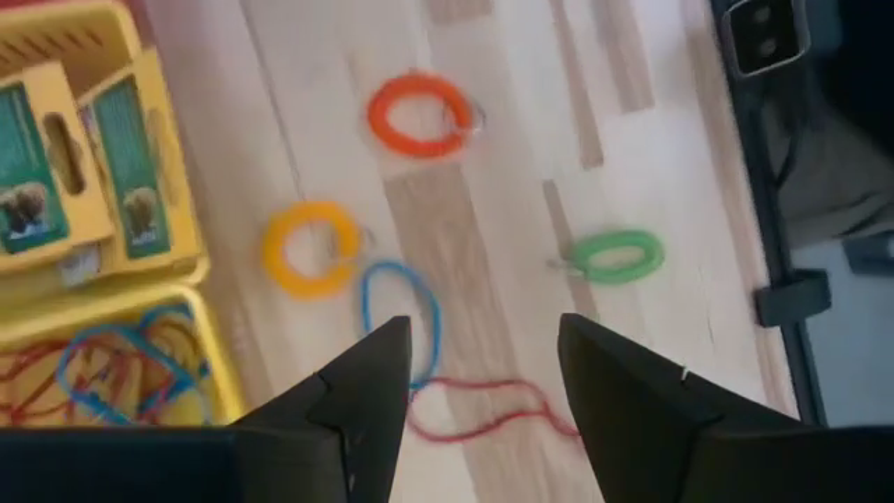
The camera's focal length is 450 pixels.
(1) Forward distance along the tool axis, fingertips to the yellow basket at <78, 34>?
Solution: 96 millimeters
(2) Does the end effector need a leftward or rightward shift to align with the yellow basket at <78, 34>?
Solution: Left
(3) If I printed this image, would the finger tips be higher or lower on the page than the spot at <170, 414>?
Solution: Higher
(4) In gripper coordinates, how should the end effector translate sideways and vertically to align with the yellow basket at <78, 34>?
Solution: 155 millimeters to the left, 77 millimeters up
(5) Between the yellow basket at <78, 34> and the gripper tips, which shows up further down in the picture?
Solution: The gripper tips
